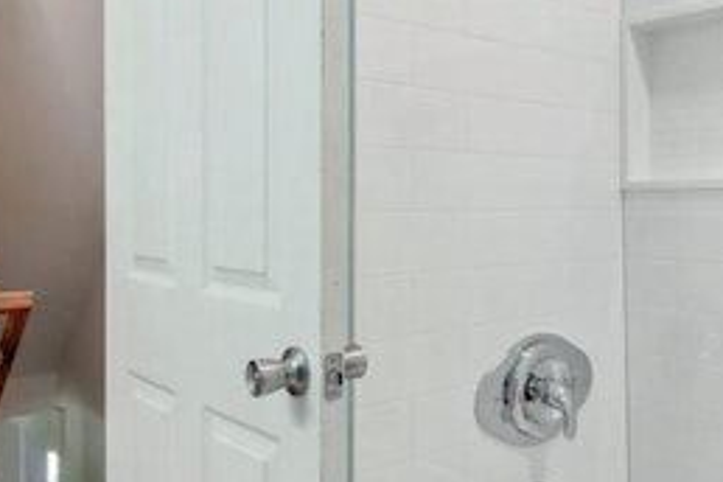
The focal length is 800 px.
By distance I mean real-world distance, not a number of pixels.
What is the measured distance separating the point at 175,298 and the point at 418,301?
44 cm

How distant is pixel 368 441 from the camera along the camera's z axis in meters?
1.45

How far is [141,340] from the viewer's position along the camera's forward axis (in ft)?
5.36

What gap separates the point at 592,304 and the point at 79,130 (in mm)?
2740

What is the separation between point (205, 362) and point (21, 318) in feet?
6.81

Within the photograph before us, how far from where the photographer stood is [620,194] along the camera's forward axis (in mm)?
1872

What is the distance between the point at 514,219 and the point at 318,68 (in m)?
0.72

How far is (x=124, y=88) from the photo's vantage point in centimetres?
165

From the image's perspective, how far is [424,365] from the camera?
4.96 ft

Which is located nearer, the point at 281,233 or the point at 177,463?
the point at 281,233

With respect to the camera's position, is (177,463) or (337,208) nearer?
(337,208)

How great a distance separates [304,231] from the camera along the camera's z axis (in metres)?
1.10

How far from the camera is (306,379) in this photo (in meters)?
1.10

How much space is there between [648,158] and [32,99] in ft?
8.91

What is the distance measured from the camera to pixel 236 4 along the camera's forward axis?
1.26 meters

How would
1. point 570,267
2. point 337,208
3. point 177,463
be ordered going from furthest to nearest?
point 570,267
point 177,463
point 337,208

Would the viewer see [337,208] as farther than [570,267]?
No

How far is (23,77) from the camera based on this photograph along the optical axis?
3492 mm

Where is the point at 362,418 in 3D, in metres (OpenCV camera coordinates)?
(0.01, 0.32, 1.45)

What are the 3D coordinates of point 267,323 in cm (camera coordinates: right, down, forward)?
(-13, 12, 120)

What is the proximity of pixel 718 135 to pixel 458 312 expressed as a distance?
2.54ft

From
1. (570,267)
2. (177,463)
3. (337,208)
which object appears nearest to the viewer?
(337,208)

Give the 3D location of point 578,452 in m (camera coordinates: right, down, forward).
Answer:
(0.50, 0.48, 1.78)
